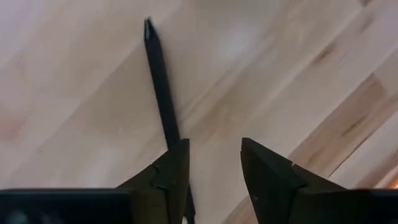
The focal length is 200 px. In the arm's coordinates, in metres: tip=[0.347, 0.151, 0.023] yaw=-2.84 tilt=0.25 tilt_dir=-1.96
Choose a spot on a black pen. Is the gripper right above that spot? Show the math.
Black pen: at (160, 78)
Going straight down, the gripper lands at: (207, 133)
Gap right in the picture ≈ -0.030 m
Gap up in the picture ≈ 0.038 m
Picture right, in the arm's axes = (cos(yaw), sin(yaw)) = (cos(-2.84), sin(-2.84)) = (-0.955, -0.297)
Picture up, in the arm's axes = (-sin(yaw), cos(yaw)) = (0.297, -0.955)
Move = gap right × picture right + gap up × picture up = -0.030 × (-0.955, -0.297) + 0.038 × (0.297, -0.955) = (0.040, -0.027) m
New position = tip + move = (0.347, 0.151) + (0.040, -0.027) = (0.387, 0.124) m
Distance to move = √(0.040² + (-0.027)²) = 0.048 m
Lined up (within 0.02 m)? 0.048 ≥ 0.02, so no
